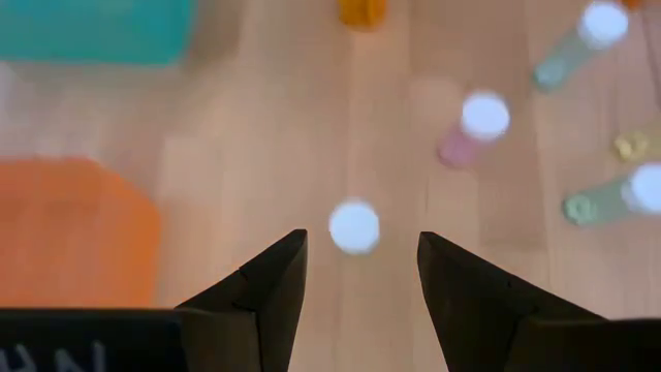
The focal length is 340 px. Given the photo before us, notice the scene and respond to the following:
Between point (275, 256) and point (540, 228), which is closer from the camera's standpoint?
point (275, 256)

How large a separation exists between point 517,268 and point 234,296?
0.706 ft

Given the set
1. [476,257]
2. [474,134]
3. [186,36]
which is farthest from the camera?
[186,36]

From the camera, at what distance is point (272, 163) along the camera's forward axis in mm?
243

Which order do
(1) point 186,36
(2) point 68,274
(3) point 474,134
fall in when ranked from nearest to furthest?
(3) point 474,134 < (2) point 68,274 < (1) point 186,36

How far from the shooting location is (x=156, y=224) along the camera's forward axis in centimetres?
22.5

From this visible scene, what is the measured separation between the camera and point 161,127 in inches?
9.87

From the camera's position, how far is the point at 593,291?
21.8 centimetres

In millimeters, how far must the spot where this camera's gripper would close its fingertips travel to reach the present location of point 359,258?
120

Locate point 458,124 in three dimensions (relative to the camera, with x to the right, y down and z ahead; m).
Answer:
(0.075, -0.039, 0.200)

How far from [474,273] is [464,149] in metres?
0.156

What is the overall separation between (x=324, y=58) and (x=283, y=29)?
0.043 meters

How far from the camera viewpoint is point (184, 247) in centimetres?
22.9

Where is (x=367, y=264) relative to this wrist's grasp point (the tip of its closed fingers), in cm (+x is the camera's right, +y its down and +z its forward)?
(1.2, 3.1, 11.5)

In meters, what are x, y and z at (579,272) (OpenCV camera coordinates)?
(0.165, 0.055, 0.221)

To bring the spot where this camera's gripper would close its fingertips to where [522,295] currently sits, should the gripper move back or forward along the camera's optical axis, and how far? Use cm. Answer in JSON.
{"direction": "back", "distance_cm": 4.5}

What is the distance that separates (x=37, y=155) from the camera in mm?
246

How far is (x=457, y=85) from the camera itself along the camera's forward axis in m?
0.256

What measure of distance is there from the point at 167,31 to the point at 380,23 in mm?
162

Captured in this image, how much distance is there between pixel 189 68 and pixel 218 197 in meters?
0.109

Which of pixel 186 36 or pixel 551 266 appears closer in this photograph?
pixel 551 266

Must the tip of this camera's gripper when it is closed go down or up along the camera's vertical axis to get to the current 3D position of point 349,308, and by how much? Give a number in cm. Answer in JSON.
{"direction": "down", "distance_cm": 5.9}

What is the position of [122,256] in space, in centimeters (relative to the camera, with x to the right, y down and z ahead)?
(-11.6, 3.7, 18.3)

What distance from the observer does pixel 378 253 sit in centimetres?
22.6

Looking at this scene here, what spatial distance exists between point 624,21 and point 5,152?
42.8 cm

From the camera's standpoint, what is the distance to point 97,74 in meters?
0.262

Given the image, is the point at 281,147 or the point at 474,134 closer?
the point at 474,134
